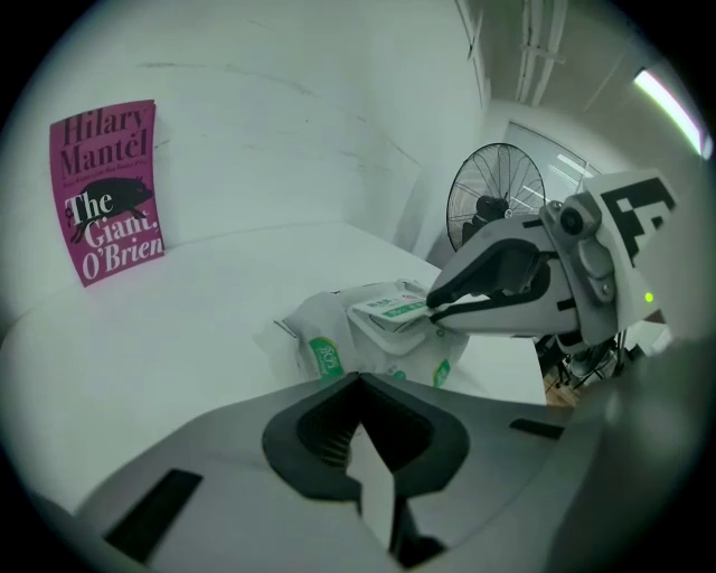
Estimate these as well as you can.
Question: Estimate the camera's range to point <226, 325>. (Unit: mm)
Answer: Close to 149 millimeters.

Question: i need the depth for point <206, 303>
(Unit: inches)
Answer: Estimated at 6.2 inches.

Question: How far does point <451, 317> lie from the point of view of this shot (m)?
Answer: Approximately 0.113 meters.

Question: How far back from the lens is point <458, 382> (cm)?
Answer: Roughly 16.3 centimeters.

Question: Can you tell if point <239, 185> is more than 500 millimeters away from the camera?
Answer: Nope.

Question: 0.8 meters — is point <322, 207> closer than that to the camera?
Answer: Yep.

